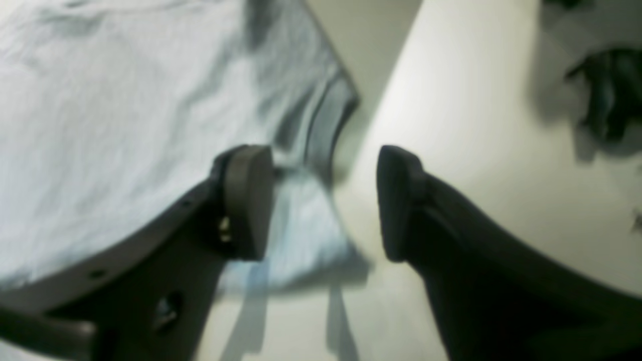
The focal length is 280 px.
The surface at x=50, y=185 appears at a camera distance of 21.0 cm.
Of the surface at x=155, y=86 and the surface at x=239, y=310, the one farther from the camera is the surface at x=155, y=86.
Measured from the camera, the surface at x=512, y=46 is 21.7 cm away.
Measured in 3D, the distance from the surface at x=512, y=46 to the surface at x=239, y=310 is 29.0 cm.
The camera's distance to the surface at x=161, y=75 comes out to 22.4 cm.
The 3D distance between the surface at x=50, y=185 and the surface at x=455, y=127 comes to 31.3 cm.
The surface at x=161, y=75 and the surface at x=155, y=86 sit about 1.1 cm from each other.
